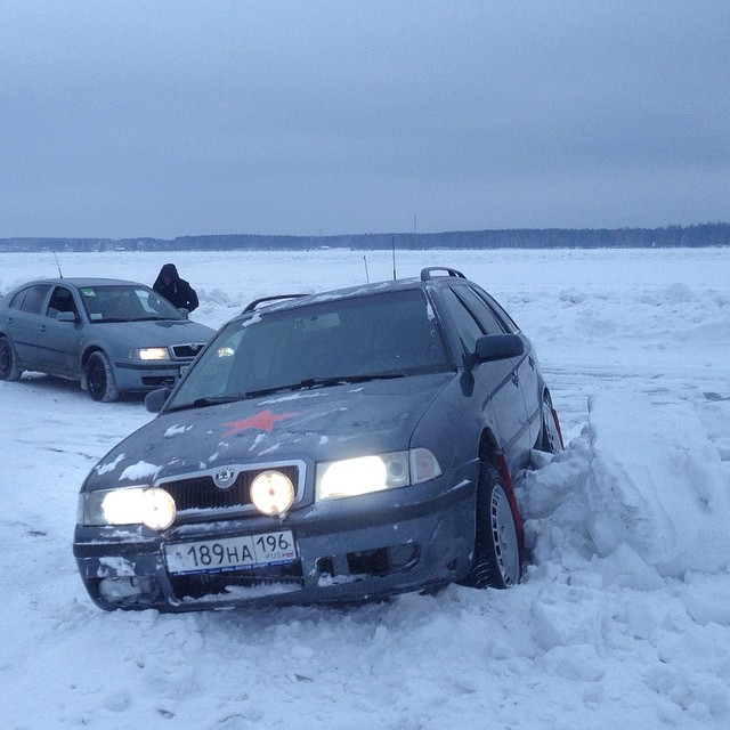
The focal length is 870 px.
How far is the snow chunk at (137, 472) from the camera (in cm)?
362.1
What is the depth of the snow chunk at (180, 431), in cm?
401.6
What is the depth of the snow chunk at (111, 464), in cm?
385.4
